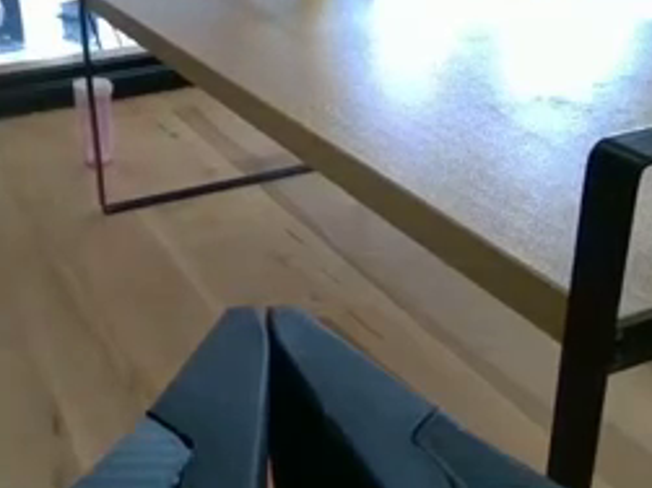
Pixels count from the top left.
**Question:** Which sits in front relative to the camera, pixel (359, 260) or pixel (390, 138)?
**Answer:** That would be pixel (390, 138).

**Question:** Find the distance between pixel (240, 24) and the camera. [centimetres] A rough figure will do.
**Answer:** Its depth is about 38 cm.

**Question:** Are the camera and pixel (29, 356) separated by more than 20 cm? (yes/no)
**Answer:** yes

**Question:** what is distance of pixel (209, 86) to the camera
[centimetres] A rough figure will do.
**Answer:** The depth is 32 cm.

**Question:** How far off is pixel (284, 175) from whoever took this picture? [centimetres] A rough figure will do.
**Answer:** Pixel (284, 175) sits about 59 cm away.

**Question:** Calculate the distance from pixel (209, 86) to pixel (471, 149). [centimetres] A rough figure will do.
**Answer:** The distance is about 12 cm.

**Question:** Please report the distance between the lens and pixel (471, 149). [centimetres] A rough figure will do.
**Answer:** 24 cm.

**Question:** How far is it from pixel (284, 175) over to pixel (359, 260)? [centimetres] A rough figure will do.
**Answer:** Straight line: 13 cm.

